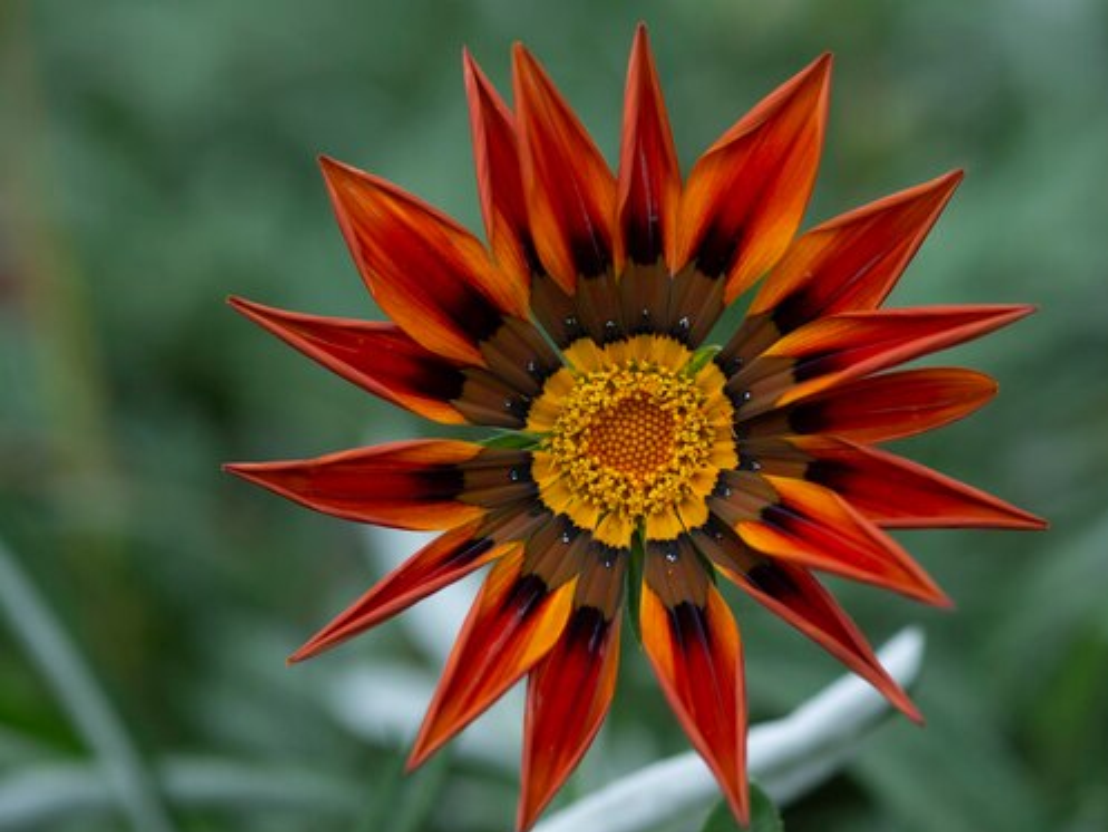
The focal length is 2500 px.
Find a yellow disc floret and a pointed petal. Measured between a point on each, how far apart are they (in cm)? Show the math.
Yellow disc floret: at (632, 438), depth ≈ 25.2 cm
Pointed petal: at (861, 349), depth ≈ 23.3 cm
Gap in the image plane ≈ 2.3 cm
Depth gap = 25.2 - 23.3 = 1.9 cm
Distance = sqrt(gap in the image plane^2 + depth gap^2) = sqrt(2.3^2 + 1.9^2) = 3.0 cm
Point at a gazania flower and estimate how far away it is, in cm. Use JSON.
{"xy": [638, 409], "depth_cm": 25.3}
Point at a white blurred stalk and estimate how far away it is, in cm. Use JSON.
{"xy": [694, 790], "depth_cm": 26.4}
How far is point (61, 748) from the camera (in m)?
0.34
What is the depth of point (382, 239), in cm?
23.2
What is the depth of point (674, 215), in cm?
23.9
